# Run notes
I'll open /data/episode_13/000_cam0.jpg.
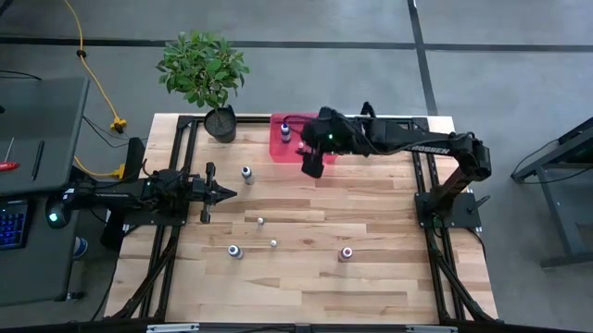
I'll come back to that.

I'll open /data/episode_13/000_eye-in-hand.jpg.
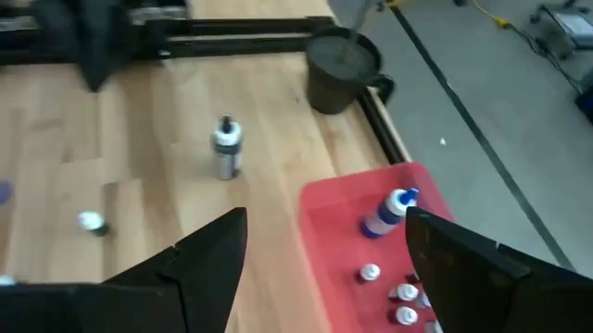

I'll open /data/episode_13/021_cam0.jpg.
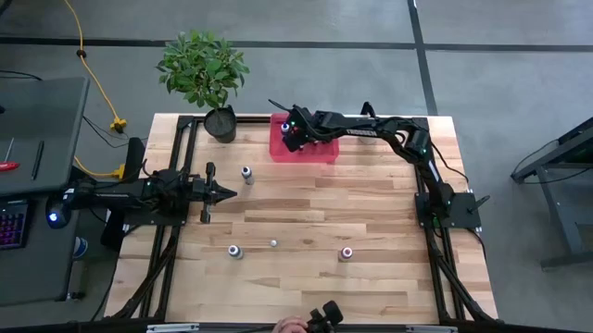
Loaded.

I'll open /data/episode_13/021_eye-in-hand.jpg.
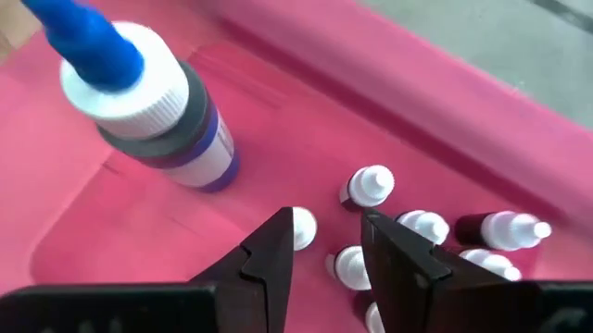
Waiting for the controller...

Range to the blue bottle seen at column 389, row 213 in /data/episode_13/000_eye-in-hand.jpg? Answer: 34.9 cm
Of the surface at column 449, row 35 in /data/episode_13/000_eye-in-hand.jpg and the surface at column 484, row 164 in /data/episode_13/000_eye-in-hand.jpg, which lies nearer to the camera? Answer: the surface at column 484, row 164 in /data/episode_13/000_eye-in-hand.jpg
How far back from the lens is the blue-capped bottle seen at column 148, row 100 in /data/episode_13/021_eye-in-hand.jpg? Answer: 7.2 cm
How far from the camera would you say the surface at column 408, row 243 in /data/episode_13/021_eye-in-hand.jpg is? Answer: 7.5 cm
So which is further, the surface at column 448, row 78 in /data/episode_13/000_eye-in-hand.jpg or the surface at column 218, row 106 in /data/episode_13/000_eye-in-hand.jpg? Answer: the surface at column 448, row 78 in /data/episode_13/000_eye-in-hand.jpg
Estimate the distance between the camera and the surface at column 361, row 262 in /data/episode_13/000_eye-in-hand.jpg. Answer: 39.3 cm
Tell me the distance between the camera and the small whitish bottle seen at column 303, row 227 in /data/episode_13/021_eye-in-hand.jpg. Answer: 12.1 cm
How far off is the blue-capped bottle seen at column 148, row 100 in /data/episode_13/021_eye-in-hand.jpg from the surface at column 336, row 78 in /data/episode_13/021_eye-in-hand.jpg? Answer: 11.2 cm
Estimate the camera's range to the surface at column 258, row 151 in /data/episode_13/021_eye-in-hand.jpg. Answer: 16.9 cm
